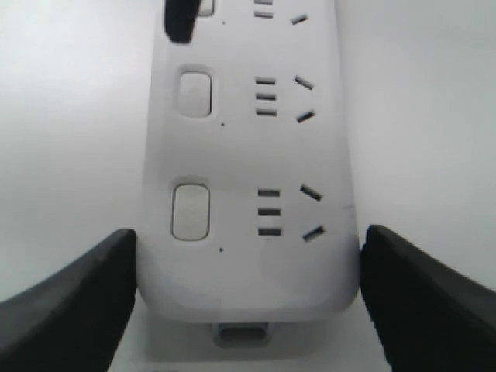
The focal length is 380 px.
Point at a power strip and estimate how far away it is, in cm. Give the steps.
Pixel: (249, 239)
Edge pixels: (146, 161), (348, 161)
Apparent size = 348 - 146 = 202 px
True size: about 6.8 cm
Distance from the camera = focal length * true size / apparent size = 380 * 6.8 / 202 = 12.8 cm
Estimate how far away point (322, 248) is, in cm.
12.0
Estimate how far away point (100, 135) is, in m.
0.152
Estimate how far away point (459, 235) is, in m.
0.161
